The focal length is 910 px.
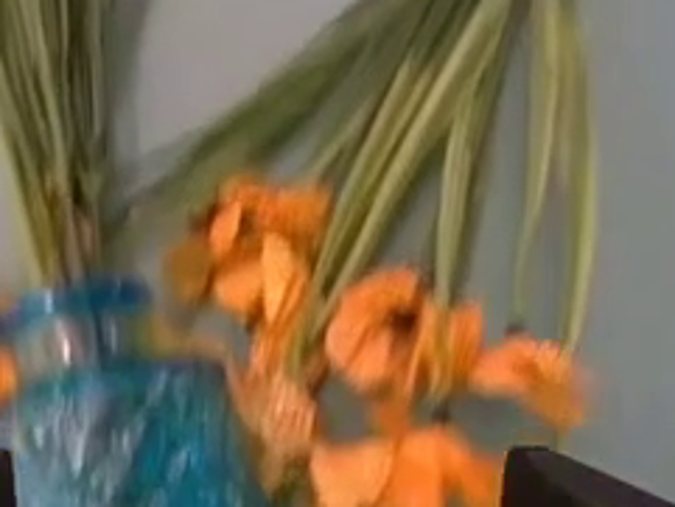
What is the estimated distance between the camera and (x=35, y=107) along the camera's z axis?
0.20 m

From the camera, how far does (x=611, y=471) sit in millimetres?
209

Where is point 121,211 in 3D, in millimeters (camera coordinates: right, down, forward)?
(-50, -10, 206)

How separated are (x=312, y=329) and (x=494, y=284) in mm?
49

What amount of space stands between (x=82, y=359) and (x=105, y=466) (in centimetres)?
2.0

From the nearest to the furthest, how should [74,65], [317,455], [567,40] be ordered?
[317,455] → [74,65] → [567,40]

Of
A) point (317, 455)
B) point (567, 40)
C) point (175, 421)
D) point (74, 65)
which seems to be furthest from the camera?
point (567, 40)

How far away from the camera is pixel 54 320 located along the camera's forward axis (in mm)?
163

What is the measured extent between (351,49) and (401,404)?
0.09 meters

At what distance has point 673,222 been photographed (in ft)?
0.75

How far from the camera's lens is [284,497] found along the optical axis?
0.18m

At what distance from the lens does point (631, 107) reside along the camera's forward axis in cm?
23.4

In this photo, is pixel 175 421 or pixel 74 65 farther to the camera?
pixel 74 65

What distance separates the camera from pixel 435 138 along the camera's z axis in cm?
21.7

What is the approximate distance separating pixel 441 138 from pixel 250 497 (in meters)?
0.10

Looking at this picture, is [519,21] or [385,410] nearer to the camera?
[385,410]

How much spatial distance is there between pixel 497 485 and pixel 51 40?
0.449ft

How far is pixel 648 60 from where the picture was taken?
23.8 cm

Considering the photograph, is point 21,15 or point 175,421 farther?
point 21,15

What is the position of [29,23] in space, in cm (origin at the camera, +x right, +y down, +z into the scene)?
(-6.9, -5.2, 20.0)

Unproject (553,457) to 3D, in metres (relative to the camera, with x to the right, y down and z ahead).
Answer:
(0.024, 0.023, 0.105)

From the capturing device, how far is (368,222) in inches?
8.02
